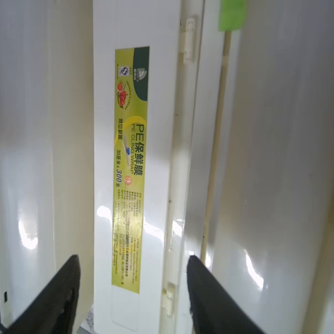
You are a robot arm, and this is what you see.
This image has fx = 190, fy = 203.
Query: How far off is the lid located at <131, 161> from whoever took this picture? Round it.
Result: 0.12 metres, roughly.
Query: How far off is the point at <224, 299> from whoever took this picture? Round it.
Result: 0.07 metres, roughly.
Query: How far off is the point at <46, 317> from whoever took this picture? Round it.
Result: 0.06 metres, roughly.
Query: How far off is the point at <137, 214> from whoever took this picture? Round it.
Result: 0.13 metres, roughly.
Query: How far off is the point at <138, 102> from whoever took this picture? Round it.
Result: 0.12 metres, roughly.
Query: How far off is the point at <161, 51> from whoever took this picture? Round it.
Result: 0.11 metres, roughly.
